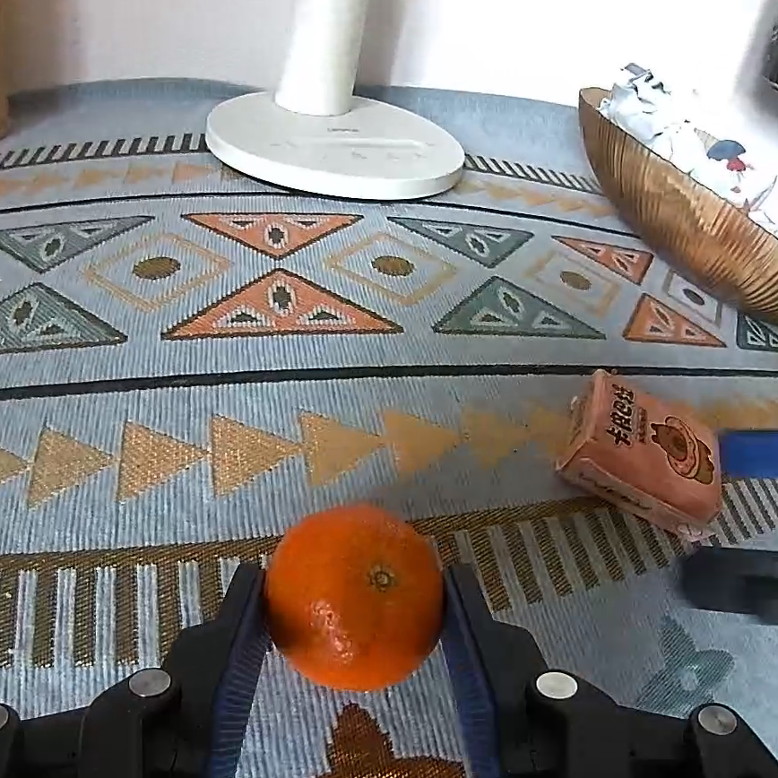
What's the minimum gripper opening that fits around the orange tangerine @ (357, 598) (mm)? 35mm.
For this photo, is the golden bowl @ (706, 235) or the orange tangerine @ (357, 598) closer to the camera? The orange tangerine.
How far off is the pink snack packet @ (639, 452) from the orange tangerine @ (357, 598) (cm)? 11.0cm.
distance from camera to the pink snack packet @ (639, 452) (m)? 0.156m.
